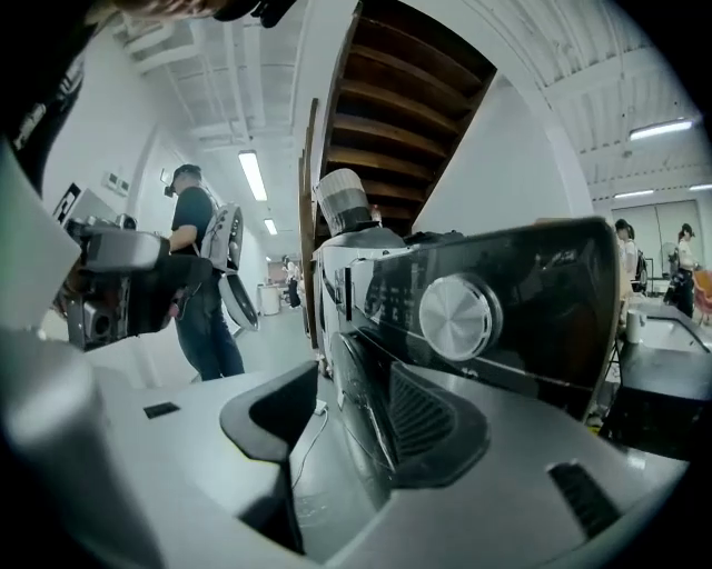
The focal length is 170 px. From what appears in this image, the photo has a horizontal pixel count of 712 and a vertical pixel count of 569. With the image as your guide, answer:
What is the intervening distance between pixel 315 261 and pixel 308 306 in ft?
2.649

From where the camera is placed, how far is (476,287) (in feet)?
0.342

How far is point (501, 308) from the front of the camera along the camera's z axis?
9.1 centimetres

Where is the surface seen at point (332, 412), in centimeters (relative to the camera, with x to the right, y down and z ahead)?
(-15.4, 81.3, 88.3)

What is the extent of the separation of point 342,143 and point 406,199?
2.995 ft

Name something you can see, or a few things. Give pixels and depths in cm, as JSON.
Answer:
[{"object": "control knob", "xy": [458, 316], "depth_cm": 11.4}]

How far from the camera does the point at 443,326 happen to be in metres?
0.135

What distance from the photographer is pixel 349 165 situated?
1.286 m

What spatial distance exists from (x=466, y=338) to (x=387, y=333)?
0.368ft

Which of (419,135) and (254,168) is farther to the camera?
(254,168)

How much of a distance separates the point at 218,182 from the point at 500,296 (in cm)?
334.7

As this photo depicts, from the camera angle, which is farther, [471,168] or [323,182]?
[471,168]

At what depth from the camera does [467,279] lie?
11.2 cm

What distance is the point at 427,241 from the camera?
4.097 ft

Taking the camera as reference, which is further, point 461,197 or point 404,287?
point 461,197

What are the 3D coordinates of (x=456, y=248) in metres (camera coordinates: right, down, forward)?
(0.082, -0.028, 0.126)

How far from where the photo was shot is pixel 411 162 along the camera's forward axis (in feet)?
4.748

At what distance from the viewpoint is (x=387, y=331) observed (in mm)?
218
